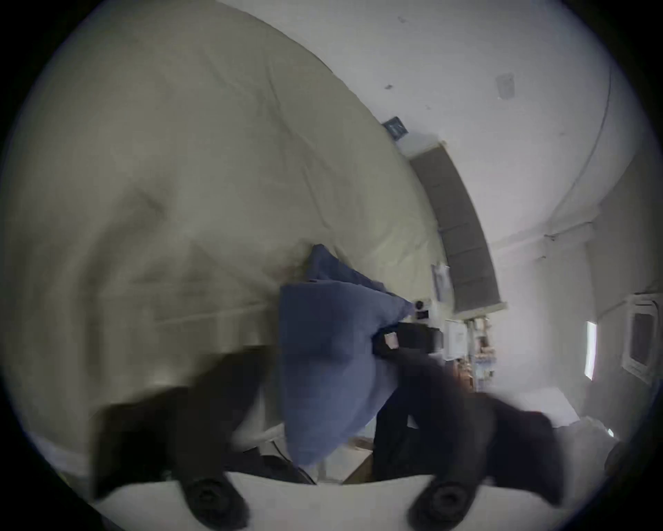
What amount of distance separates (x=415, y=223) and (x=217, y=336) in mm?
700

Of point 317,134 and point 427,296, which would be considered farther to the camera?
point 427,296

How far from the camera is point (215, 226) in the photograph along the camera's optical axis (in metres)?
0.119

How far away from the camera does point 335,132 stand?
12.62 inches

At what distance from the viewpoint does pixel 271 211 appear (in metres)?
0.163

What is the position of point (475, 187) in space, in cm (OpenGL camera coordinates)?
(155.2, 85.8, -163.9)

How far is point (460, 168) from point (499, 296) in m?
1.253

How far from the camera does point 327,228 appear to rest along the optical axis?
223 mm

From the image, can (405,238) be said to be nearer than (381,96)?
Yes

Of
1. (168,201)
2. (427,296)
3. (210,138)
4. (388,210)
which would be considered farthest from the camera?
(427,296)

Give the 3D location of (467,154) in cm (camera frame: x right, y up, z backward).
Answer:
(114.9, 95.1, -121.6)

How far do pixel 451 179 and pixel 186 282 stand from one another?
1.379 metres

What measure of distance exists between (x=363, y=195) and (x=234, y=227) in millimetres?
261

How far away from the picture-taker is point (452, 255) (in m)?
0.971

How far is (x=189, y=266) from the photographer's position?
0.100m

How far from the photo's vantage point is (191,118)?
0.106m

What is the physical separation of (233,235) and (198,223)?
0.091 ft

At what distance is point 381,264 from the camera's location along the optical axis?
0.325 metres

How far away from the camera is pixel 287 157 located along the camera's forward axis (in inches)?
7.66

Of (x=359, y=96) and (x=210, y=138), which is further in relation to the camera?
(x=359, y=96)

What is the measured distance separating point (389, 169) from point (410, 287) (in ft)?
1.352

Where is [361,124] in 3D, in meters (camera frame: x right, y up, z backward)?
(0.097, 0.460, -0.526)

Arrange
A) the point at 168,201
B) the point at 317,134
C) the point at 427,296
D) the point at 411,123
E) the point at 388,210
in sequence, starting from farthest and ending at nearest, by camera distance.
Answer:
the point at 411,123
the point at 427,296
the point at 388,210
the point at 317,134
the point at 168,201
